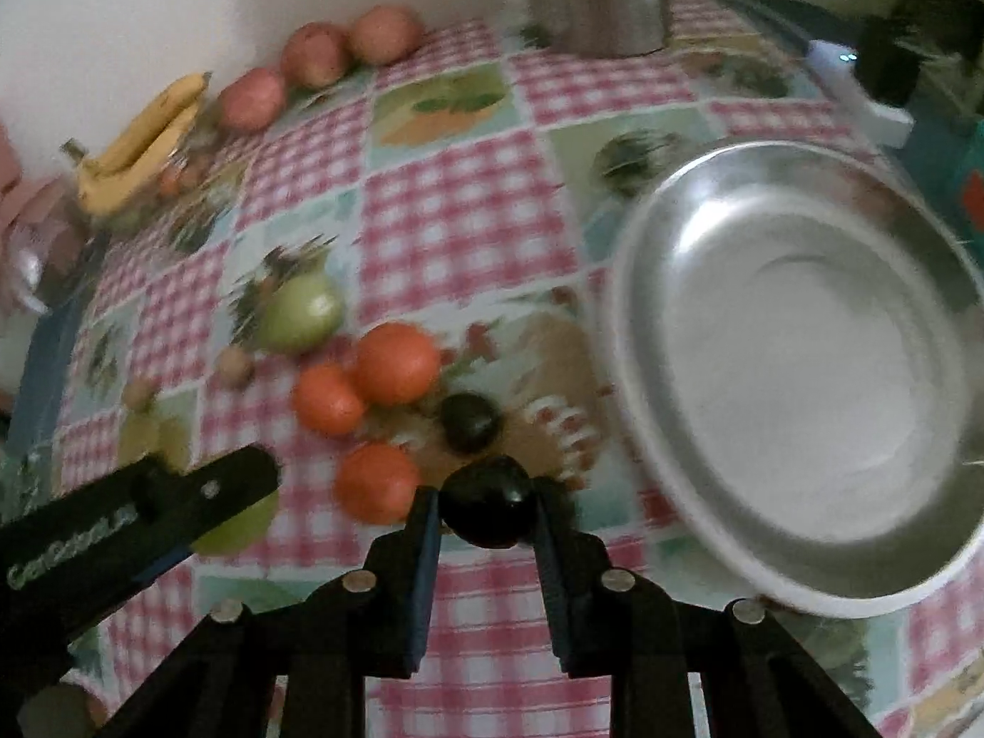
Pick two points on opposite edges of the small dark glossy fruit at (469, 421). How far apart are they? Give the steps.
True size ≈ 2.5 cm
Edges: (443, 429), (501, 413)
Size in pixels = √((501 − 443)² + (429 − 413)²) = 60 px
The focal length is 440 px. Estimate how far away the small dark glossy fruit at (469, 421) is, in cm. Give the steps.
Depth = focal length × true size / size in pixels = 440 × 2.5 / 60 = 18.3 cm
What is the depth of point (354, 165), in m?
0.277
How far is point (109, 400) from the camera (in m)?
0.279
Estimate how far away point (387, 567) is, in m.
0.083
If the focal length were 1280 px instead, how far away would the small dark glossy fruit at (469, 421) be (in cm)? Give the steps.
Depth = focal length × true size / size in pixels = 1280 × 2.5 / 60 = 53.3 cm
